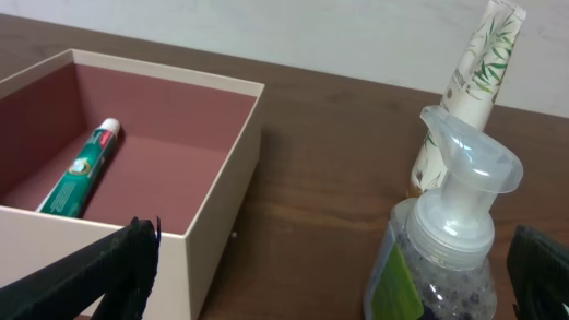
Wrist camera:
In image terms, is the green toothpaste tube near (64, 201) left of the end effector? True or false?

True.

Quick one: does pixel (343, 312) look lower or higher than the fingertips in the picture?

Lower.

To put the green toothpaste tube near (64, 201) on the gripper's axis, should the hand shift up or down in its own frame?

Down.

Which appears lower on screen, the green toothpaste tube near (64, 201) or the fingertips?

The fingertips.

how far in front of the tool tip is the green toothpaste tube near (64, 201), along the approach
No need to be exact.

About 0.15 m.

